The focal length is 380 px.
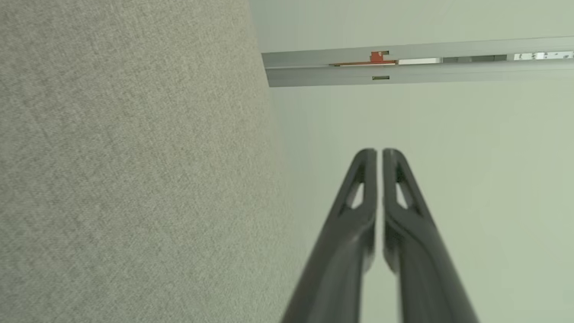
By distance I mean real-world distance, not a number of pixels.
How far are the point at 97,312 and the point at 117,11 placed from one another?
15.2cm

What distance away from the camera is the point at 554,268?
2.845 feet

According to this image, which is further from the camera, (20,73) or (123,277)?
(123,277)

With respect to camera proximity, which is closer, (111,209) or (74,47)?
(74,47)

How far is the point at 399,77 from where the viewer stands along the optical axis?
0.71 meters

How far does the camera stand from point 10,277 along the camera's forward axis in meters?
0.17

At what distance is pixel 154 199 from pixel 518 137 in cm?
73.3

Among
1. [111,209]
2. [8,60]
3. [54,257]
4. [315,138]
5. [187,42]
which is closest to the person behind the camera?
[8,60]

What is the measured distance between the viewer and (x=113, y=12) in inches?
8.24

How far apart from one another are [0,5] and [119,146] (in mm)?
79

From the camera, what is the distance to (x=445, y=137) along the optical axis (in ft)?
2.46

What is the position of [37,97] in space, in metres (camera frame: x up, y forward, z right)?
(0.027, 0.173, -0.100)

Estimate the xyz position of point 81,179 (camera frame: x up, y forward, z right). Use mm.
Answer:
(-8, 194, -92)

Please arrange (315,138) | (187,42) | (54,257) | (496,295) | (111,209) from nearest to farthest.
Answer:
(54,257) → (111,209) → (187,42) → (315,138) → (496,295)

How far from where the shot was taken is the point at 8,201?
16.3cm

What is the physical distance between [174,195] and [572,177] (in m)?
0.84

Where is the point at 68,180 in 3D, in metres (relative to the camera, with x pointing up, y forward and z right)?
(-0.008, 0.187, -0.095)

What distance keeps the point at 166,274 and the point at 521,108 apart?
0.71 meters

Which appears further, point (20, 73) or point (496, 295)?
point (496, 295)

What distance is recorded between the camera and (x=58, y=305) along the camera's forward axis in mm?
184

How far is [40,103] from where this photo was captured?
174mm

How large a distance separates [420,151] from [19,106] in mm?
734

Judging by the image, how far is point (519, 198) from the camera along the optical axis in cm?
78.3
